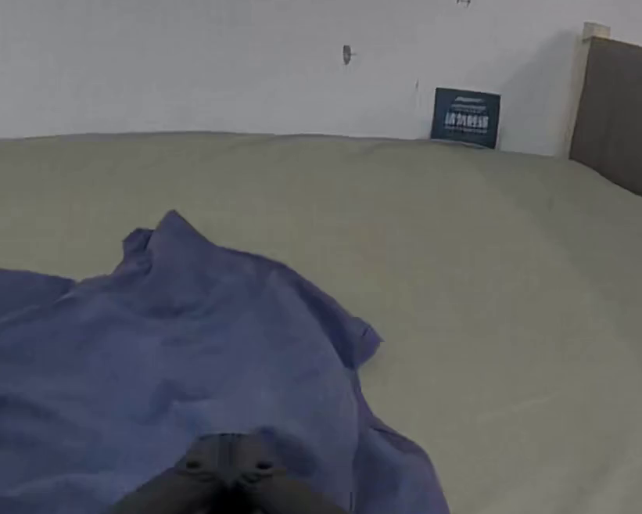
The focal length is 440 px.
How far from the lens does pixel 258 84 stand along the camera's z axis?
962 mm

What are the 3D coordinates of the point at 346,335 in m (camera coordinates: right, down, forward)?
(0.023, 0.065, 0.370)

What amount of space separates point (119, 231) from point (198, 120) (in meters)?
0.555

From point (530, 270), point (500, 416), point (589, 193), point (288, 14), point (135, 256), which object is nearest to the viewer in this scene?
point (500, 416)

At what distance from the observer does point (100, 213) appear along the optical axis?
559 millimetres

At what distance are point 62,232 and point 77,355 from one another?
26.9cm

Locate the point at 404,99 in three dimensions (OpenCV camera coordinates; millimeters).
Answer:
(208, -368, 1011)

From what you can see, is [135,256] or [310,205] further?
[310,205]

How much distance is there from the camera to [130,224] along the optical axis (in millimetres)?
533

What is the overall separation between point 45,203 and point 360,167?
0.538m

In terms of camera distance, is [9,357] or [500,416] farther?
[500,416]

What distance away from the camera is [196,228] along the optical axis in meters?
0.541

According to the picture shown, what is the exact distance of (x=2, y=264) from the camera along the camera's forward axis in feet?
1.386

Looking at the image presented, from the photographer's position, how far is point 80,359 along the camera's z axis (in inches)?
11.77

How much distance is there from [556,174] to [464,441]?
732 mm

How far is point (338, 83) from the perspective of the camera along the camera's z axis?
98.0cm

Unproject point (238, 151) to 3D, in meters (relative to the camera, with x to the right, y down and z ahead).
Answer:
(-0.158, -0.206, 0.836)

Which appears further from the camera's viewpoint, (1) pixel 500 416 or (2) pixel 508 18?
(2) pixel 508 18

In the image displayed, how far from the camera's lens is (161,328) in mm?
346

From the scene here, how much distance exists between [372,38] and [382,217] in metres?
0.539

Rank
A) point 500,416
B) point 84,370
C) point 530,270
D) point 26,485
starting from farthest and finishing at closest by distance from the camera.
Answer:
1. point 530,270
2. point 500,416
3. point 84,370
4. point 26,485

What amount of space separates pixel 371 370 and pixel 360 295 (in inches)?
4.12

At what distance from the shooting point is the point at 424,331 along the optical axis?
16.17 inches
